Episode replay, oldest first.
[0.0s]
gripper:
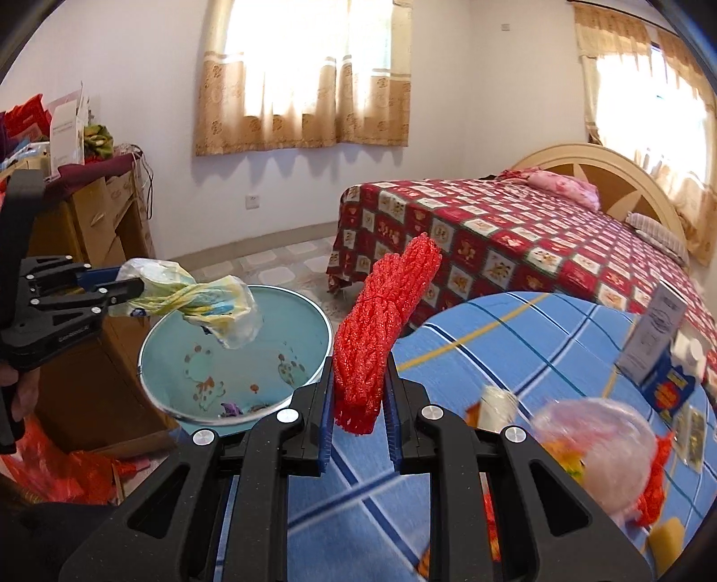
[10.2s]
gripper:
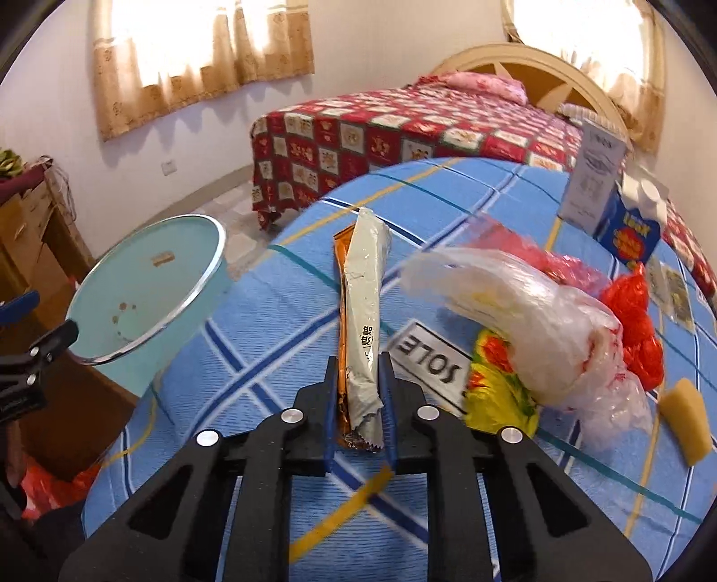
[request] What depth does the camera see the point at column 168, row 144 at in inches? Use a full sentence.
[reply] In camera coordinates, the point at column 168, row 144 has a depth of 46.6 inches.
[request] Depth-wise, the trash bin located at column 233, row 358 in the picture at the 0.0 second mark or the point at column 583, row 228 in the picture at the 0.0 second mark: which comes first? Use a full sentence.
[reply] Of the trash bin located at column 233, row 358 in the picture at the 0.0 second mark and the point at column 583, row 228 in the picture at the 0.0 second mark, the camera is closer to the trash bin located at column 233, row 358 in the picture at the 0.0 second mark.
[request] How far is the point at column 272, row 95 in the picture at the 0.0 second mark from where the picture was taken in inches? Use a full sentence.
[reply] The distance between the camera and the point at column 272, row 95 in the picture at the 0.0 second mark comes out to 48.5 inches.
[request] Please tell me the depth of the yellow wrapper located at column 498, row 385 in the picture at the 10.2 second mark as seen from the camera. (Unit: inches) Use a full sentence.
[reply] The depth at the yellow wrapper located at column 498, row 385 in the picture at the 10.2 second mark is 4.4 inches.
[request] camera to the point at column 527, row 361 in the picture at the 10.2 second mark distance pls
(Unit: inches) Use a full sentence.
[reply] The range from the camera to the point at column 527, row 361 in the picture at the 10.2 second mark is 3.5 inches.
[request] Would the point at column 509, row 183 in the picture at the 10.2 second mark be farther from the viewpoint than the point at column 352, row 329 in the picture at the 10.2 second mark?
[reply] yes
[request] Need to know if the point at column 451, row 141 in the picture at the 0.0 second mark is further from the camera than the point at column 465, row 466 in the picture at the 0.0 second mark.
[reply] yes
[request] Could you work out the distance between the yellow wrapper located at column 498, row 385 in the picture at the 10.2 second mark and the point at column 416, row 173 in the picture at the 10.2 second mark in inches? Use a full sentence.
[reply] The yellow wrapper located at column 498, row 385 in the picture at the 10.2 second mark and the point at column 416, row 173 in the picture at the 10.2 second mark are 10.3 inches apart.
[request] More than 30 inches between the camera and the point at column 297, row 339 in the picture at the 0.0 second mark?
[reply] no
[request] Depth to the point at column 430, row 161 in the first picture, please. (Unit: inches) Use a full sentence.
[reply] Seen from the camera, the point at column 430, row 161 in the first picture lies at a depth of 89.9 inches.
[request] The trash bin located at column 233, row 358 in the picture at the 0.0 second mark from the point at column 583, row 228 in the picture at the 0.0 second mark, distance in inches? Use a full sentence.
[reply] The point at column 583, row 228 in the picture at the 0.0 second mark lies at a distance from the trash bin located at column 233, row 358 in the picture at the 0.0 second mark of about 52.2 inches.
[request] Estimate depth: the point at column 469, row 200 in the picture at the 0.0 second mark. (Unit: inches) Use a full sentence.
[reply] The camera is separated from the point at column 469, row 200 in the picture at the 0.0 second mark by 34.8 inches.
